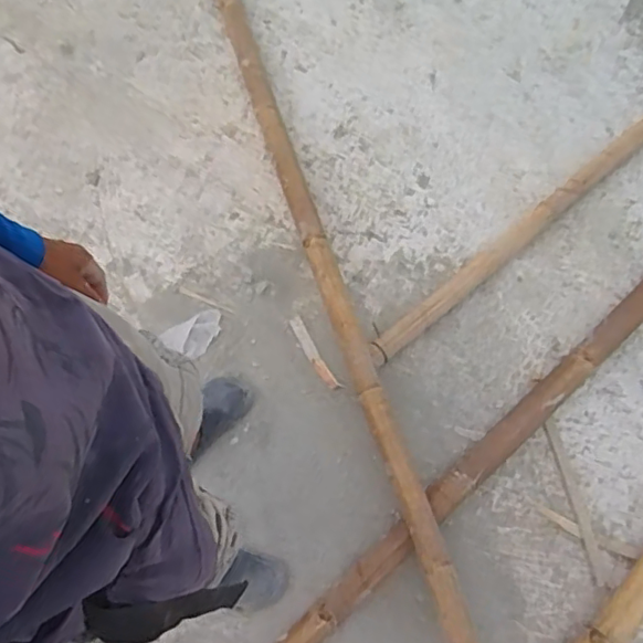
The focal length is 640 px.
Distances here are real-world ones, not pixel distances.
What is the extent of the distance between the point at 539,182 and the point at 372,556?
1.020 metres

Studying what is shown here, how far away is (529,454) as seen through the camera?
4.441 feet

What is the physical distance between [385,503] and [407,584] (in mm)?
170

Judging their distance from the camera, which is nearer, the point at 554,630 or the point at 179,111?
the point at 554,630

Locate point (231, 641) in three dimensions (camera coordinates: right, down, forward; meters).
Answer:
(-0.179, 0.633, 1.205)

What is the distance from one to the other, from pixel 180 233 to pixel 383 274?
0.501m

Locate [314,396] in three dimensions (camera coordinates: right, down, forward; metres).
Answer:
(-0.015, 0.167, 1.401)

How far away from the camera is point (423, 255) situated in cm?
157.1

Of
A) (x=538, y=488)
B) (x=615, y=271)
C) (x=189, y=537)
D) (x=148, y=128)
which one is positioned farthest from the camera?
(x=148, y=128)

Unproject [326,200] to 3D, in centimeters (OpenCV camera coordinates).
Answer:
(1.5, -29.4, 162.1)

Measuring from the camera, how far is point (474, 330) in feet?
4.890

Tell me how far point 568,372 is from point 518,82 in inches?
33.21

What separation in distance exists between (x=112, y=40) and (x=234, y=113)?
43.7 centimetres

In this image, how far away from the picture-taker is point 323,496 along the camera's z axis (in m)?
1.308

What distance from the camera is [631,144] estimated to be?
164.7cm

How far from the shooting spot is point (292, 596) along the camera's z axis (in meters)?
1.213

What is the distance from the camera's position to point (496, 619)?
121.0 cm

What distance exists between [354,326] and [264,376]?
0.230 metres

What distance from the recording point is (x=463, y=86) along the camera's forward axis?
1762 millimetres

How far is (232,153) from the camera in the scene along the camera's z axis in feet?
5.516

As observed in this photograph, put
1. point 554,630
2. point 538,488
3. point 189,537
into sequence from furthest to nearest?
point 538,488 > point 554,630 > point 189,537

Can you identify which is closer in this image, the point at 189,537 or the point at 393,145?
the point at 189,537

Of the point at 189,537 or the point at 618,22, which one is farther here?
the point at 618,22
